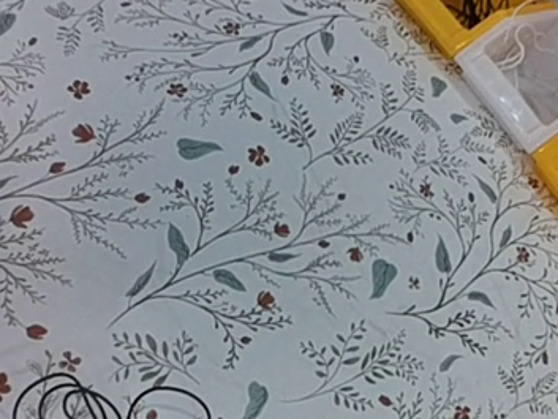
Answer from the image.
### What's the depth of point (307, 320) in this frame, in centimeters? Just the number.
34.3

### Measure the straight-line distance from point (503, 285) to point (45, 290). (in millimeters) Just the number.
342

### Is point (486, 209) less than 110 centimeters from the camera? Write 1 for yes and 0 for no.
1

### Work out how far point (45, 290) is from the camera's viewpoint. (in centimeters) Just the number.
29.9

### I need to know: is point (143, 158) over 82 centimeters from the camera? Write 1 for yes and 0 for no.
0

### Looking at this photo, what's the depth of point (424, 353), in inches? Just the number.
14.1

